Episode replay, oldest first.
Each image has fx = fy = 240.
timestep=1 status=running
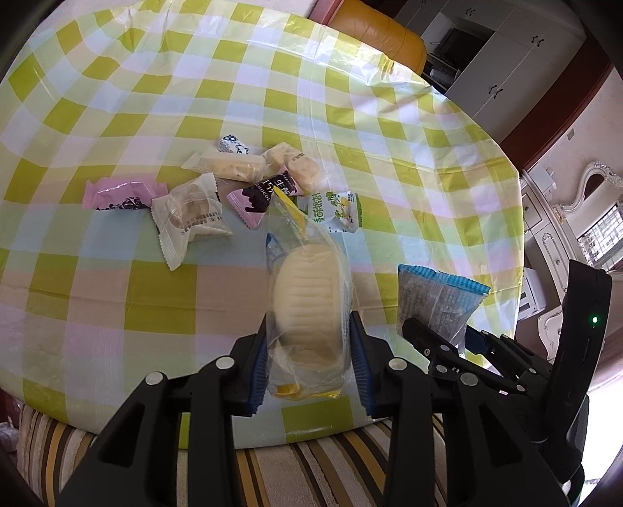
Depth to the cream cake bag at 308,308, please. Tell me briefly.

It's 8.9 centimetres away.

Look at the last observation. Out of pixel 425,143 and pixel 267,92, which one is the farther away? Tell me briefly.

Pixel 425,143 is further away.

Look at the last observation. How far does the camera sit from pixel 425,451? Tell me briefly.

4.0 centimetres from the camera.

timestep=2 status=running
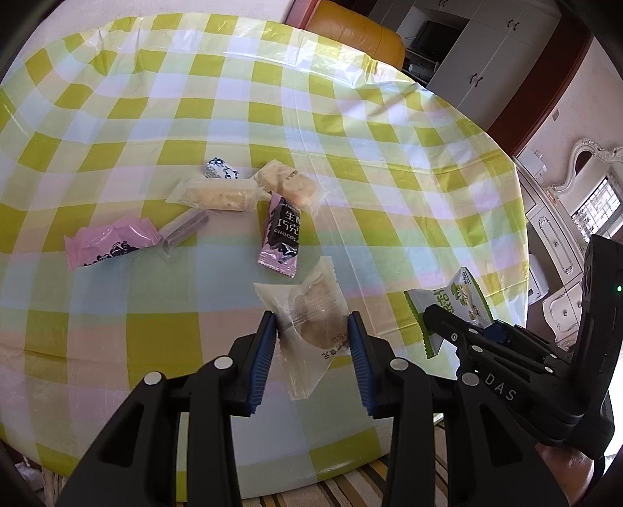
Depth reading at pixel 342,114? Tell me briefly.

38.1 centimetres or so.

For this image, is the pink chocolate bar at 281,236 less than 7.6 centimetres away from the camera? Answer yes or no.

no

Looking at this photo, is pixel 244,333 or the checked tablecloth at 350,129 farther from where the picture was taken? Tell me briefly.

the checked tablecloth at 350,129

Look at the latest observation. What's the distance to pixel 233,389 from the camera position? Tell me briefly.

Somewhere near 6.6 centimetres.

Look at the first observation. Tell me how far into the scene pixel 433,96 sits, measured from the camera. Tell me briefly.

43.3 centimetres or so.

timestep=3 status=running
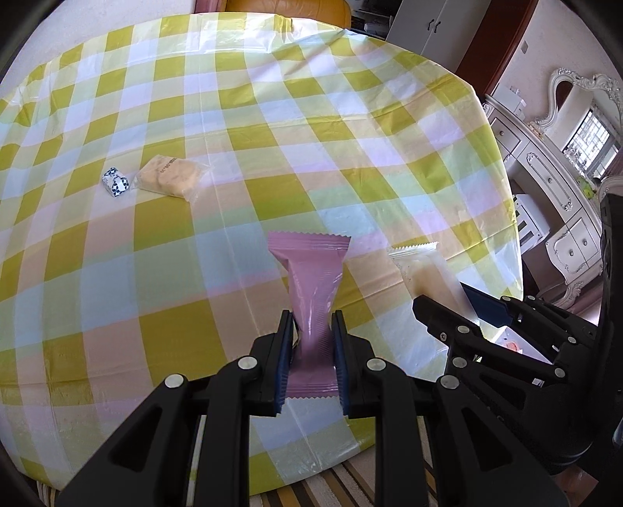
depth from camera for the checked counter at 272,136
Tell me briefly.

It's 27.3 centimetres away.

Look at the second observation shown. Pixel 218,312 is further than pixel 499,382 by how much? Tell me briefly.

8.5 centimetres, approximately.

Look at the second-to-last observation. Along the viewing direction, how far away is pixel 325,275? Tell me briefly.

Approximately 12.1 centimetres.

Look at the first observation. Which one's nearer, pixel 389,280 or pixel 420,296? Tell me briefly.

Pixel 420,296 is nearer.

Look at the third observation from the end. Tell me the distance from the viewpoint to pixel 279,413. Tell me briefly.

It's 14.3 centimetres away.

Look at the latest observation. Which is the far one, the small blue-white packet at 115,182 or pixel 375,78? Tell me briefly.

That's pixel 375,78.

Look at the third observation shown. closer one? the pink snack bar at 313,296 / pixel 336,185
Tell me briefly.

The pink snack bar at 313,296 is the nearer one.

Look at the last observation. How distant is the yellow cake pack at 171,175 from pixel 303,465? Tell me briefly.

Looks like 25.3 centimetres.

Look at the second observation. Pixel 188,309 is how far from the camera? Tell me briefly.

15.2 centimetres, roughly.

